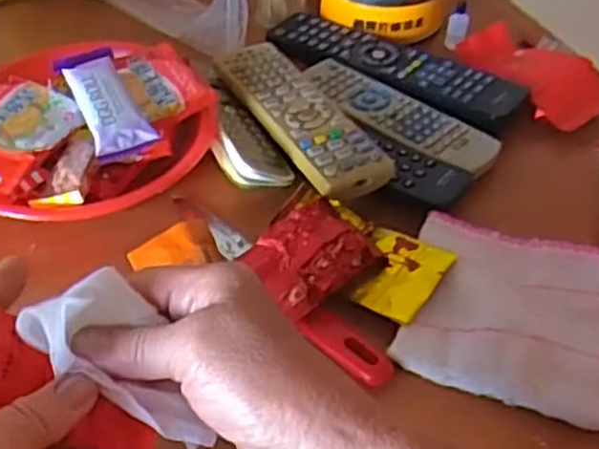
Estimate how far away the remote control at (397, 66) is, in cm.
56.7
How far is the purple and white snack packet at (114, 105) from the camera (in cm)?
49.8
